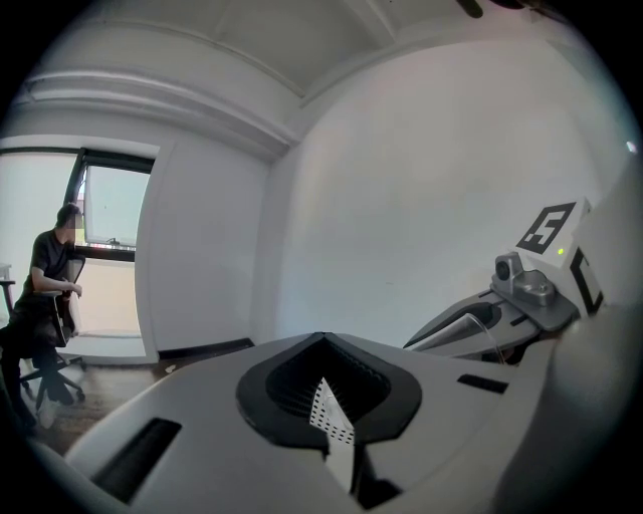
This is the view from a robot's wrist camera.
Seen from the camera, point column 421, row 155 lies at a depth of 484 mm.
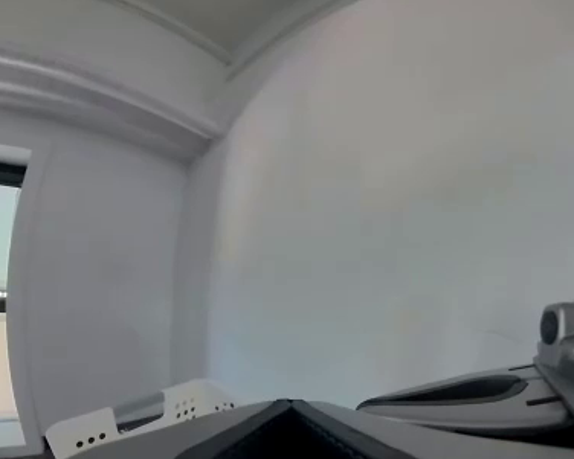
Seen from the camera, point column 249, row 73 lies at a depth of 1404 mm.
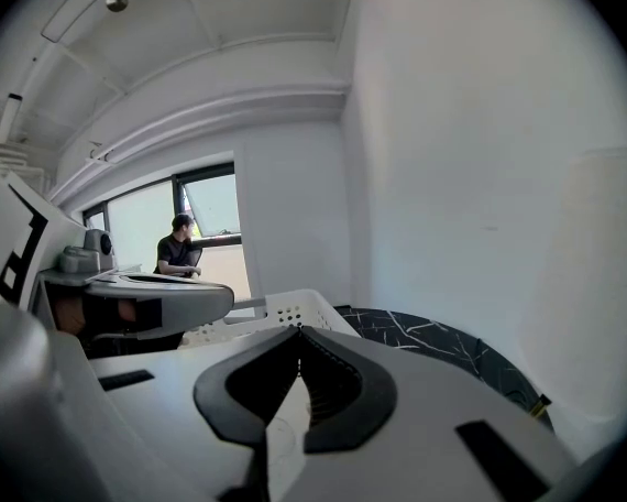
Seen from the camera, point column 174, row 304 lies at a depth of 79 mm.
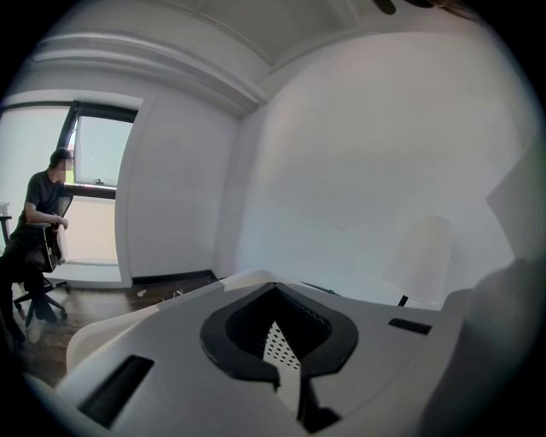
Seen from the camera, point column 366, row 237 lies at a depth of 458 mm.
